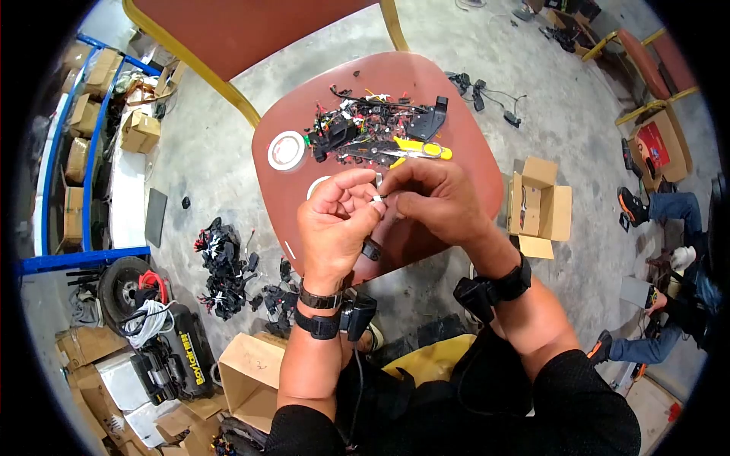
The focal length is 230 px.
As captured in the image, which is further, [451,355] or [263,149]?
[451,355]

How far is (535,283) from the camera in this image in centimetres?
23.5

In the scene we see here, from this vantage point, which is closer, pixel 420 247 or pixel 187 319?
pixel 420 247

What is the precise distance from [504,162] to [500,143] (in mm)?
75

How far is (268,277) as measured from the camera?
865mm

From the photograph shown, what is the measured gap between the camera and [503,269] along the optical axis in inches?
9.32

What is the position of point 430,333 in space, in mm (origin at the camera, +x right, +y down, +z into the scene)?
(196, 334, 697)

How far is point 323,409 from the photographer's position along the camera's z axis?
264 mm

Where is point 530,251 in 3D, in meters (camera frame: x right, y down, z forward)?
(0.501, 0.061, 0.610)

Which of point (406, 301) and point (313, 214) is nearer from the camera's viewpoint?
point (313, 214)

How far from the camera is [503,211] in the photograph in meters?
0.74

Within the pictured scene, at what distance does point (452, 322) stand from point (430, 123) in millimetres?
656

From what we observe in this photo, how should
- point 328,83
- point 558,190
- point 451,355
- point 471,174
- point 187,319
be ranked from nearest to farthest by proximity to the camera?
1. point 471,174
2. point 328,83
3. point 451,355
4. point 558,190
5. point 187,319

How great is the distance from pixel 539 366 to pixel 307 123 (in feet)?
1.70

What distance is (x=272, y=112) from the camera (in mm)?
383

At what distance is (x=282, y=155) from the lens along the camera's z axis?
0.37m

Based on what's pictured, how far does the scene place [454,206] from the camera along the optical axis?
21.9cm

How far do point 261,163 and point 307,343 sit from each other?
316 millimetres

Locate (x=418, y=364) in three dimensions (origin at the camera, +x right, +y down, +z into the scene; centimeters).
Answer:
(12.1, 33.5, 51.2)

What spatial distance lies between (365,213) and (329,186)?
47 mm

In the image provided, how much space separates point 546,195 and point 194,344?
1667 millimetres

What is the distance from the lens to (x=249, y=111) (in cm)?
41.0

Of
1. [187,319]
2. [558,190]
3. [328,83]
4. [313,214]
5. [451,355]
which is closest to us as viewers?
[313,214]
